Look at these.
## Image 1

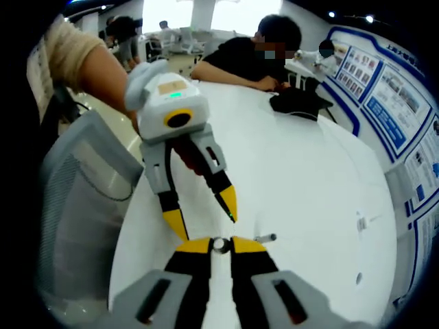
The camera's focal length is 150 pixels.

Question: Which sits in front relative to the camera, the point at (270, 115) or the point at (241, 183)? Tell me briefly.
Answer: It's the point at (241, 183).

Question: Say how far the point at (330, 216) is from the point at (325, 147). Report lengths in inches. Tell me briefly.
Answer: My estimate is 10.3 inches.

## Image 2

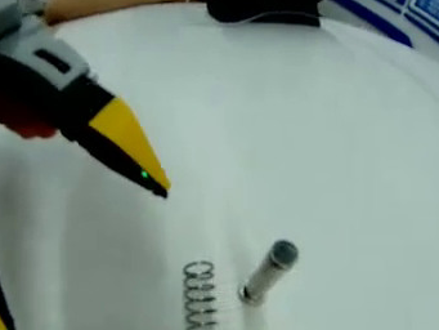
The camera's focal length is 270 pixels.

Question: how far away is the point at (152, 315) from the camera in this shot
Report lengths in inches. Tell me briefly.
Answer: I'd say 4.9 inches.

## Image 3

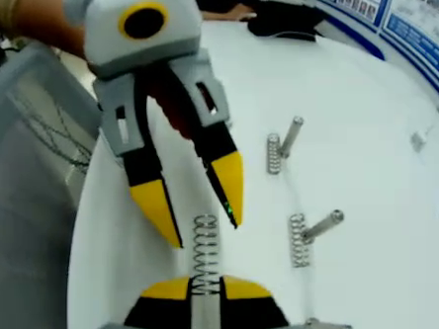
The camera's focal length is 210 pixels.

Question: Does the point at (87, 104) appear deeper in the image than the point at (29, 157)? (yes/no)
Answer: Yes

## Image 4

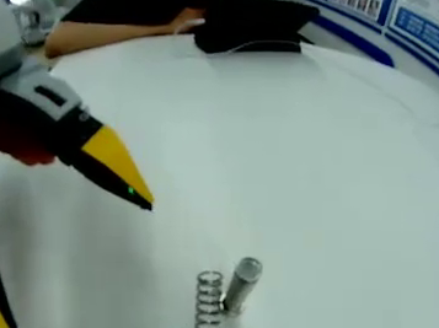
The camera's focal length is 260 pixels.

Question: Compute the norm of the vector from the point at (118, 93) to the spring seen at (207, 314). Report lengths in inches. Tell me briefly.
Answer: Somewhere around 11.3 inches.

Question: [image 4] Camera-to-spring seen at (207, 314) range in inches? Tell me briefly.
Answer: It's 5.3 inches away.

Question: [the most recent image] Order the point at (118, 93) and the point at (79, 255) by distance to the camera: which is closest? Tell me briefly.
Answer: The point at (79, 255) is nearer the lens.

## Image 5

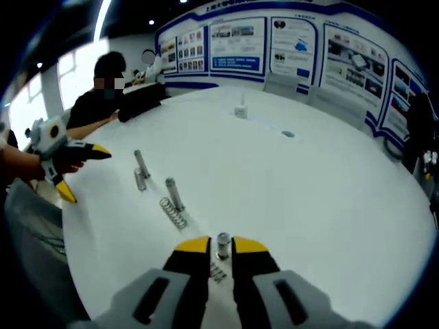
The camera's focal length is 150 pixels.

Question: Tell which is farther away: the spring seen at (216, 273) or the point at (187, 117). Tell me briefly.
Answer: Looks like the point at (187, 117).

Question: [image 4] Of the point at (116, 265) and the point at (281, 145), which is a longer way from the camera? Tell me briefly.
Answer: The point at (281, 145) is the more distant one.

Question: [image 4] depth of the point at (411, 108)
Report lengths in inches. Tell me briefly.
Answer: The camera is 17.2 inches from the point at (411, 108).

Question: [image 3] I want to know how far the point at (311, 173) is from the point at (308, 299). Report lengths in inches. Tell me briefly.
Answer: Looks like 5.7 inches.

